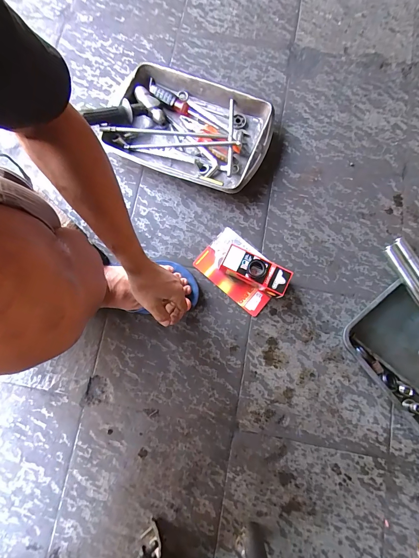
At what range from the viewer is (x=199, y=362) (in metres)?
0.591

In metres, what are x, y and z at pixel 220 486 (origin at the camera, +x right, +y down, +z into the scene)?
(0.020, 0.387, 0.546)

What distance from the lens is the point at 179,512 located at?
0.540 meters

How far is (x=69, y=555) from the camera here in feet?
1.728

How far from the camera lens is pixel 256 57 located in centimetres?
72.6

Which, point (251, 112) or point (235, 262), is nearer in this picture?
point (235, 262)

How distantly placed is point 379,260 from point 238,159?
381 mm

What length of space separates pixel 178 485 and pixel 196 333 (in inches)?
11.09

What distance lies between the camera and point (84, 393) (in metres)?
0.585

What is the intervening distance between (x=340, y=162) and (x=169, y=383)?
0.615m

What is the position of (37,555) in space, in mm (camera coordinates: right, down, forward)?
(-310, 499, 528)

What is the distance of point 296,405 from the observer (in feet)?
1.882

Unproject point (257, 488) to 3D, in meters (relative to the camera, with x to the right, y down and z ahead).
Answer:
(0.090, 0.391, 0.546)

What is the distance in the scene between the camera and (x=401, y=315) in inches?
23.45

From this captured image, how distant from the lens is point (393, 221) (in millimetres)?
642

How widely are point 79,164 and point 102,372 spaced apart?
1.344 feet

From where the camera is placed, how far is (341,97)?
0.692 meters

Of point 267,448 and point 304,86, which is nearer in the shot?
point 267,448

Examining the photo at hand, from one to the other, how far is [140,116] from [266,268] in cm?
46.4

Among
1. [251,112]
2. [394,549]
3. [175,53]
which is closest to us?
[394,549]

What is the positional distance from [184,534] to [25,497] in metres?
0.304

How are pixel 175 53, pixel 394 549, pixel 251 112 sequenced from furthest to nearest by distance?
pixel 175 53 > pixel 251 112 > pixel 394 549

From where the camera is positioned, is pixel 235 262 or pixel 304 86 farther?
pixel 304 86
